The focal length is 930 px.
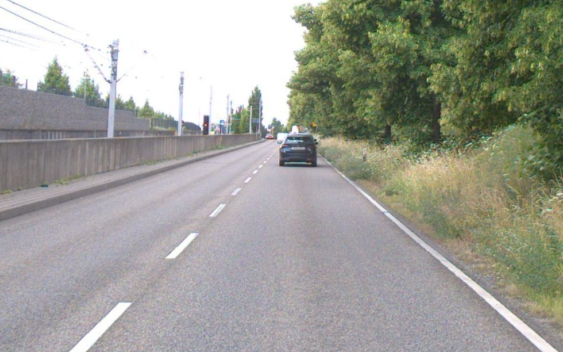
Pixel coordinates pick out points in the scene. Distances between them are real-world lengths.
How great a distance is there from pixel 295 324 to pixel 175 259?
13.3 ft

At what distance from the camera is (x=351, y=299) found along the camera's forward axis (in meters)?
8.73

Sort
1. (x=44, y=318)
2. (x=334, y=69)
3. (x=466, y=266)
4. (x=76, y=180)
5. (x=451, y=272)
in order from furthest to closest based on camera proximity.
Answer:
(x=334, y=69)
(x=76, y=180)
(x=466, y=266)
(x=451, y=272)
(x=44, y=318)

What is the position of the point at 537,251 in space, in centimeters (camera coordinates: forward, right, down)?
(948, 263, 73)

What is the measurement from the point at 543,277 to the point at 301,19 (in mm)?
49394

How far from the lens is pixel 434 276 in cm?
1017

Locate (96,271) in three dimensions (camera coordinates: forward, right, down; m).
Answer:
(10.52, -2.06, 1.01)

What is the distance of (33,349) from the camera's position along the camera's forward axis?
21.9ft

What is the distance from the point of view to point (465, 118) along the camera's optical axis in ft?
55.4

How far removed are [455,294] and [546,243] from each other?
174 centimetres

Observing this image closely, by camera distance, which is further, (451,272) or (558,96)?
(558,96)

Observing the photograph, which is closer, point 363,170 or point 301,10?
point 363,170

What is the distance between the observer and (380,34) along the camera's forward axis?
1024 inches

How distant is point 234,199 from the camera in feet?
72.3

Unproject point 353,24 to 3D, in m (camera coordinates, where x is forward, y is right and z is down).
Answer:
(27.16, 2.13, -4.26)

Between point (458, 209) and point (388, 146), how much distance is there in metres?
23.3

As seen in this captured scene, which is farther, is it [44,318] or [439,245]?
[439,245]

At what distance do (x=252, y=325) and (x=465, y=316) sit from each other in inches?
73.8

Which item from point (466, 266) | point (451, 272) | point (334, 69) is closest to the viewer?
point (451, 272)

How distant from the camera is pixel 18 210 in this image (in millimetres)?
16794

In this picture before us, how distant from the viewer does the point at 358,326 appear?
24.6 feet

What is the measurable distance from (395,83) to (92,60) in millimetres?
28251

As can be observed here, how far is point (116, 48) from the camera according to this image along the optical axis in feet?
177
